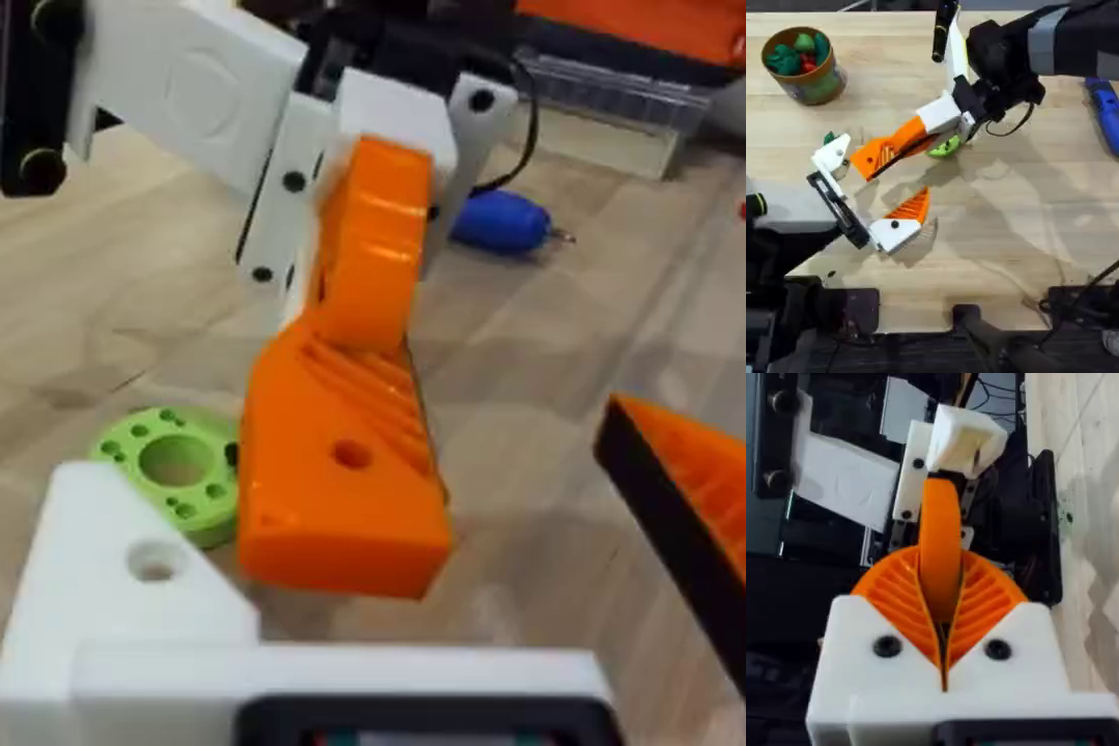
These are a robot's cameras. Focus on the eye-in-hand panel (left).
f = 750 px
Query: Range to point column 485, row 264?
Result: Measured from the camera, point column 485, row 264 is 24.7 inches away.
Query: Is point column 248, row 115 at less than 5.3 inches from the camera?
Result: no
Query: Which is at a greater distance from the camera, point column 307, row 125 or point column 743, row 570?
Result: Of point column 307, row 125 and point column 743, row 570, the more remote from the camera is point column 307, row 125.
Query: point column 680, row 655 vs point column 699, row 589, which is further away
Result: In terms of distance to the camera, between point column 680, row 655 and point column 699, row 589 the larger belongs to point column 680, row 655.
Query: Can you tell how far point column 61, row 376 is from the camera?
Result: Seen from the camera, point column 61, row 376 lies at a depth of 17.1 inches.
